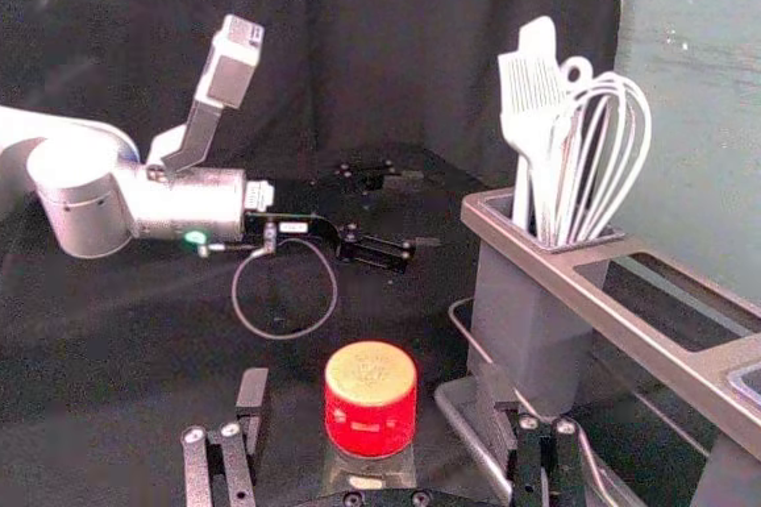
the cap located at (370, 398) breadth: 3 cm.
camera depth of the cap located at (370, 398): 15 cm.
